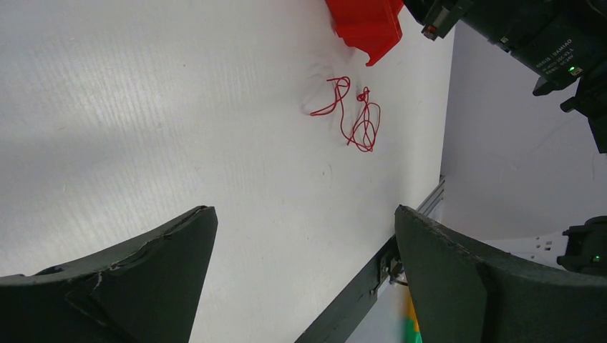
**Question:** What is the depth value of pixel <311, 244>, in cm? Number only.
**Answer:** 41.9

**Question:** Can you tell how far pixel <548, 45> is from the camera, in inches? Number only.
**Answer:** 9.4

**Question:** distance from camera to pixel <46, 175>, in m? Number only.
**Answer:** 0.184

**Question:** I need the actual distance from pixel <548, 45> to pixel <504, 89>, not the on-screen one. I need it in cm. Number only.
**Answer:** 53.7

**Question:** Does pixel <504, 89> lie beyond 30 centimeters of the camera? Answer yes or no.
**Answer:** Yes

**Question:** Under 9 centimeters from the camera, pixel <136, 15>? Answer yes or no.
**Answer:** No

